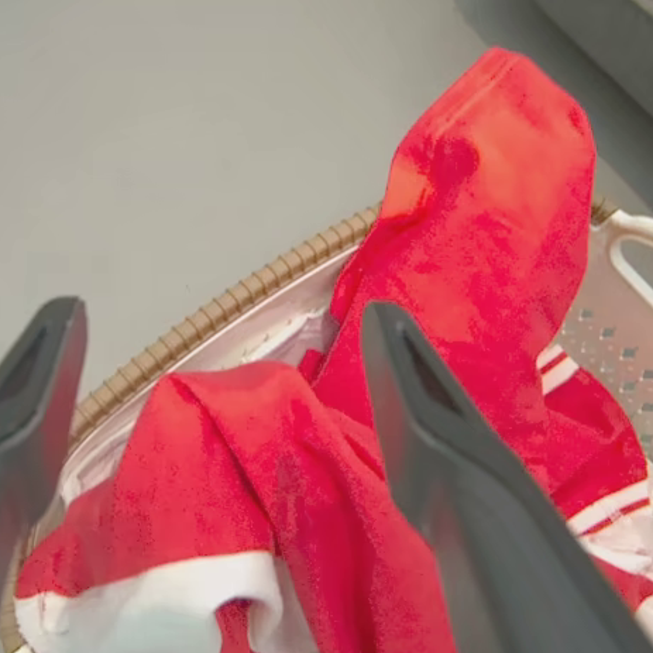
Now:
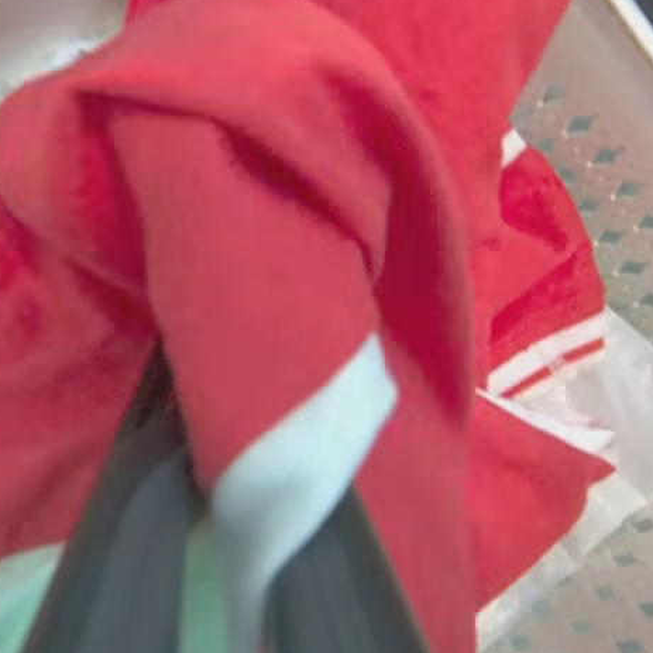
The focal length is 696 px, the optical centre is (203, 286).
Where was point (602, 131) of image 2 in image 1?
[643, 358]
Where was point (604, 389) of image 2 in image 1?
out of view
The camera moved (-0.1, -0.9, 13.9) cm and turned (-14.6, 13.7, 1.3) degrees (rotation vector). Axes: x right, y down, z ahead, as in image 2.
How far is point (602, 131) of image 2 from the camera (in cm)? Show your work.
In image 1: (643, 358)
Lens distortion: small
Without the rotation = (643, 358) rotated by (14.6, -13.7, -1.3) degrees = (438, 173)
Disparity in x = 438 − 602 = -164 px
Pixels from centre = 438 − 203 = 235 px
Depth = (focal length × move right − pixels from centre × move ahead) ÷ disparity = (696 × (-0.1) − 235 × 13.9) ÷ (-164) = (-69.6 − 3266.5) ÷ (-164) = -3336.1 ÷ (-164) = 20.3 cm
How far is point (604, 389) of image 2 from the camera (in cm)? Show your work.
In image 1: out of view, so can't triangulate
Estimated depth ≈ 21.6 cm
